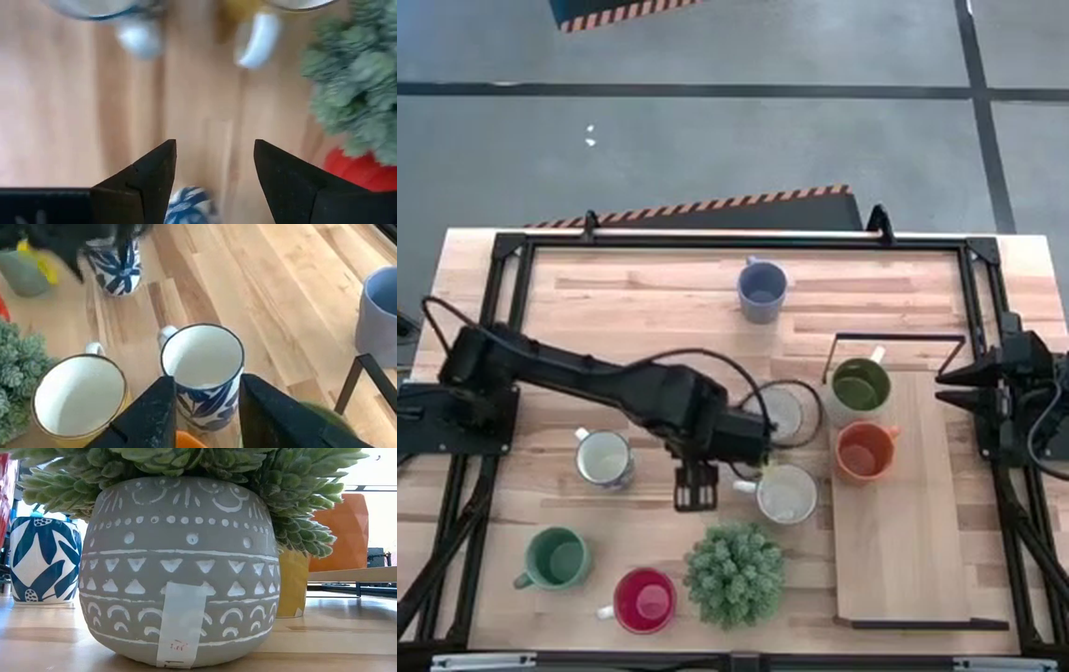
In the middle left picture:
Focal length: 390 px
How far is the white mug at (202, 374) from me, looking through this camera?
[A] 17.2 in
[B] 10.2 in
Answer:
A
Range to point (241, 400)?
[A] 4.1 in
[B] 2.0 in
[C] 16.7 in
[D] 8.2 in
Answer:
A
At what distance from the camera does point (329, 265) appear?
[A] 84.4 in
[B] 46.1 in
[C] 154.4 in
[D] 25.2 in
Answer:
D
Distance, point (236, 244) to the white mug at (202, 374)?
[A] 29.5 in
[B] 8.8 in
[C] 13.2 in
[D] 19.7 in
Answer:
C
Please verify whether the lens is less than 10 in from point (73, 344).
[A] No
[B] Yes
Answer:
A
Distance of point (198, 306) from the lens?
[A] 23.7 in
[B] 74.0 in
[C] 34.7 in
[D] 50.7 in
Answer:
A
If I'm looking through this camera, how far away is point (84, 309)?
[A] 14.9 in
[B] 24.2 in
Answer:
B
